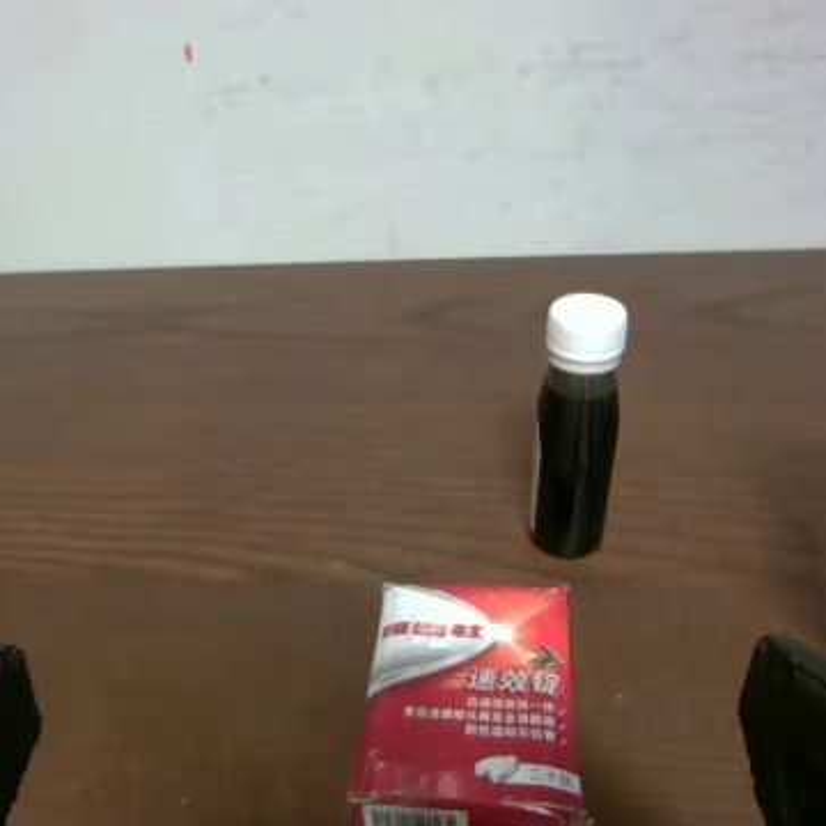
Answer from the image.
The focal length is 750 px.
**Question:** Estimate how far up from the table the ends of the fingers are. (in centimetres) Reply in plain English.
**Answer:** I'd estimate 16.5 cm.

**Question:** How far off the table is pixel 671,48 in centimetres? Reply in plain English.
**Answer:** It's 15.0 cm up.

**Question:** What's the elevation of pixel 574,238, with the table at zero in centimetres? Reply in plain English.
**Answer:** Its height is 1.7 cm.

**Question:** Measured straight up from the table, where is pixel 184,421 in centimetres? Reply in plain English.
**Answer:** It's 0.0 cm up.

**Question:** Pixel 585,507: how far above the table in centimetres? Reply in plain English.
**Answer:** It's 2.9 cm up.

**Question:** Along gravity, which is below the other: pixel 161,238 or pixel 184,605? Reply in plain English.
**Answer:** Pixel 184,605 is lower.

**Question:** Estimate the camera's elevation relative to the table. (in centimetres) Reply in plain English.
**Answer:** The camera is at 24.7 cm.

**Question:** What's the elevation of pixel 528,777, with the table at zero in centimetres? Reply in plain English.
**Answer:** Its height is 3.9 cm.

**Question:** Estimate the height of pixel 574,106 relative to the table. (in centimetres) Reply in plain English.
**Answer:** Its height is 11.6 cm.

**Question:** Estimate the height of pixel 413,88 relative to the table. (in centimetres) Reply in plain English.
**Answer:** It's 13.4 cm up.

